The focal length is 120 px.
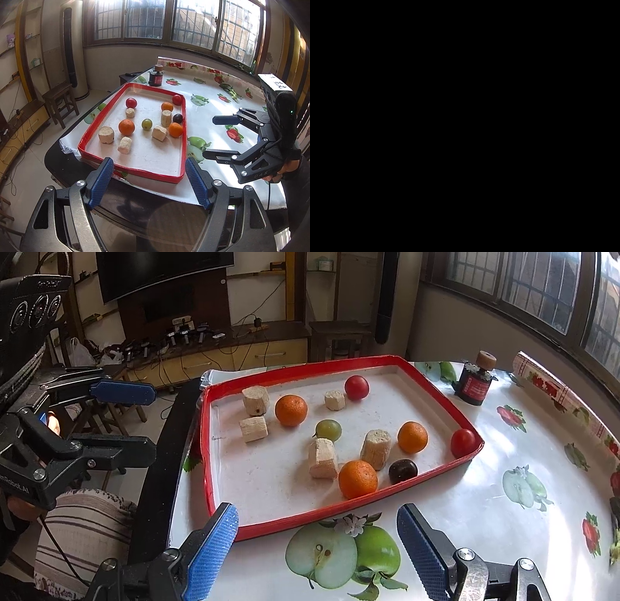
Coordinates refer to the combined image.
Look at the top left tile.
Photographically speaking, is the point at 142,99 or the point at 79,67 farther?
the point at 79,67

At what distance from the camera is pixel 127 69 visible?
160.9 cm

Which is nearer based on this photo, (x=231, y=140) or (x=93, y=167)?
(x=93, y=167)

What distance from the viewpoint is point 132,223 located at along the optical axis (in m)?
0.141

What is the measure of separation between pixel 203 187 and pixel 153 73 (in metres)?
0.483

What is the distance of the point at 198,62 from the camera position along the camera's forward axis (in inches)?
48.42

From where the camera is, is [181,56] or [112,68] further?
[112,68]

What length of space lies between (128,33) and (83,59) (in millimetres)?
890

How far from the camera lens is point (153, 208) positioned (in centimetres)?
16.2

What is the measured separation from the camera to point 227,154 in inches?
5.17

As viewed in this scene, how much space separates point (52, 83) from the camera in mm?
1346

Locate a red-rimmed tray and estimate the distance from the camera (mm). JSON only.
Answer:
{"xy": [183, 139], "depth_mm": 259}

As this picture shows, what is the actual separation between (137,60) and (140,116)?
1467 millimetres

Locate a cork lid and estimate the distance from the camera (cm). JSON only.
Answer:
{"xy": [158, 68], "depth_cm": 44.8}

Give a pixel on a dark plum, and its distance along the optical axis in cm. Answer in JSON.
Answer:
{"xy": [177, 119], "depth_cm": 31.1}

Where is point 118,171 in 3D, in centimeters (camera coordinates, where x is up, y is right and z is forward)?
(-8.1, -5.5, 20.3)

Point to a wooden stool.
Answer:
[58, 97]

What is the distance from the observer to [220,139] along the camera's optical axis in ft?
0.967

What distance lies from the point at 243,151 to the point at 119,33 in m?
2.062

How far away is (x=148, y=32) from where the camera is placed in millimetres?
1329

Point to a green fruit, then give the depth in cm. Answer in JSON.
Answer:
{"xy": [147, 124], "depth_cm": 27.9}

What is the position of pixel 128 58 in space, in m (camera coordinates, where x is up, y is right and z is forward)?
(0.977, -0.289, 1.488)

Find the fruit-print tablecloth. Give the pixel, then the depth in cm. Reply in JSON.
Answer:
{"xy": [213, 101], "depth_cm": 45.6}
